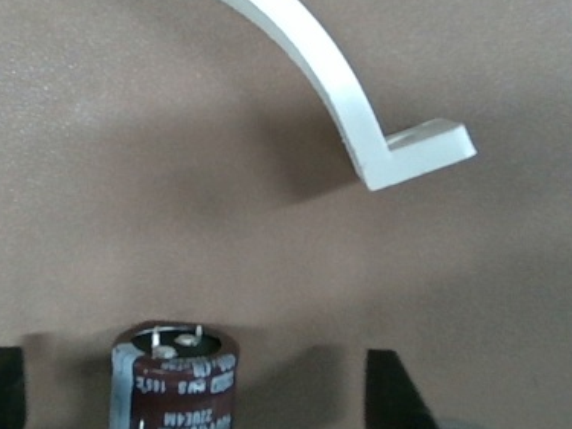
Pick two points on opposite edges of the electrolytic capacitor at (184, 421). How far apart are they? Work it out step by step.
Physical span ≈ 2.8 cm
Edges: (110, 418), (231, 424)
Span in the image = √((231 - 110)² + (424 - 418)²) = 121 px
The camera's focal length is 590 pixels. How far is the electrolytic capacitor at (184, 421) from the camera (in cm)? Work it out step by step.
Distance = focal length × physical span / span in the image = 590 × 2.8 / 121 = 13.7 cm
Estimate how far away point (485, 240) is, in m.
0.157
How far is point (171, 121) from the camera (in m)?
0.153
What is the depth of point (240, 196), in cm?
15.5
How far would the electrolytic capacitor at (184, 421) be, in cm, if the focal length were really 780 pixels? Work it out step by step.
Distance = focal length × physical span / span in the image = 780 × 2.8 / 121 = 18.0 cm
